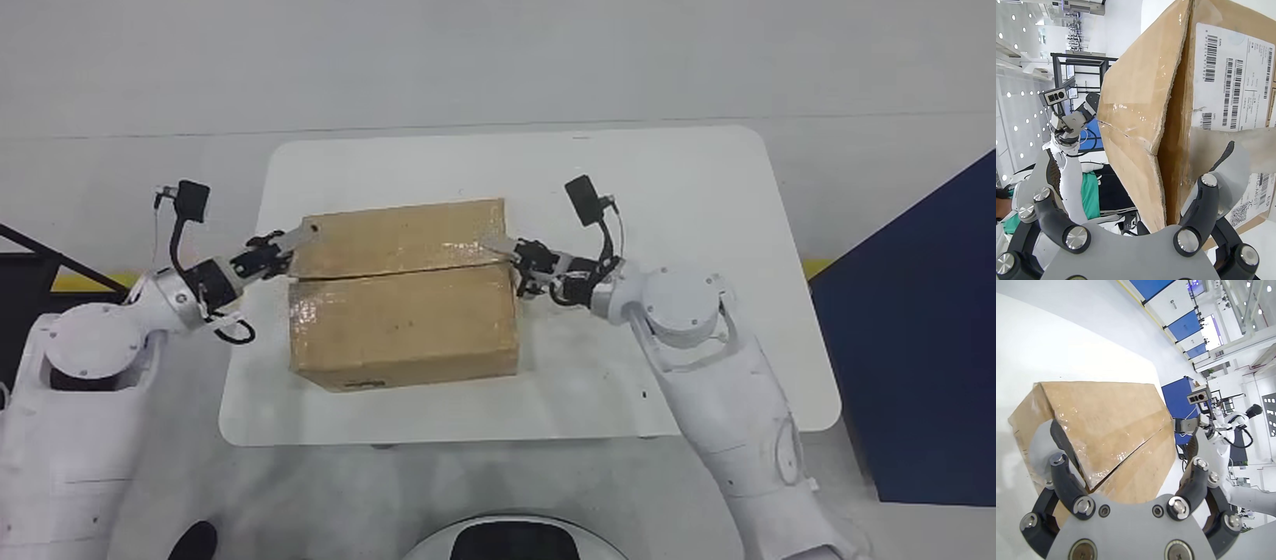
- Which is the more faraway one, point (1019, 125) or point (1219, 164)?
- point (1019, 125)
- When you look at this picture and think about how far things are from the camera, which would you say is nearer, point (1203, 278) or point (1006, 102)?
- point (1203, 278)
- 50 cm — is point (1097, 58) closer than that to the camera?
- no
